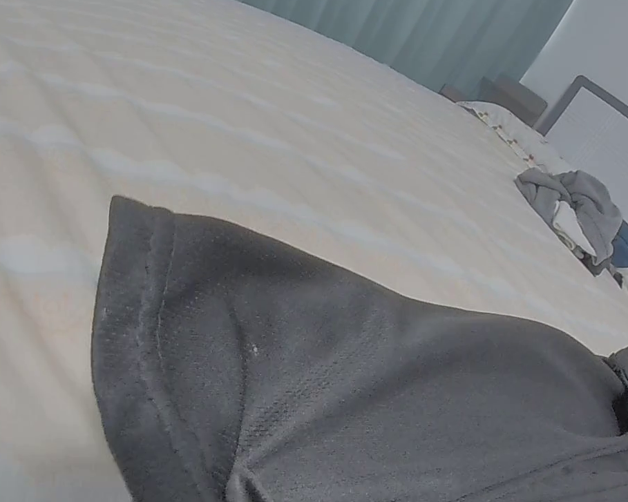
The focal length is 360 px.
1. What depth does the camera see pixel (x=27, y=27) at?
229 mm
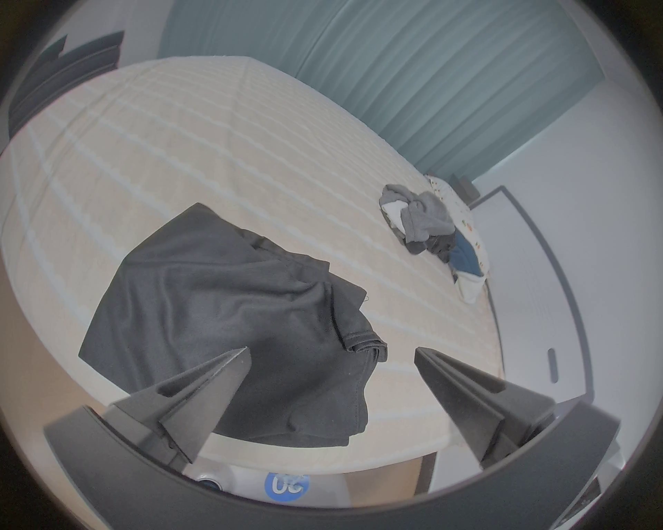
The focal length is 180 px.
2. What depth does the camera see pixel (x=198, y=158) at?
222 mm
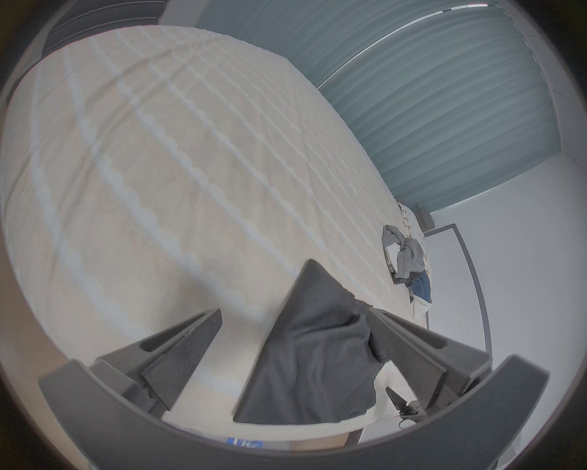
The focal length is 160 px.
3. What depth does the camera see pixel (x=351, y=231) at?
379 mm
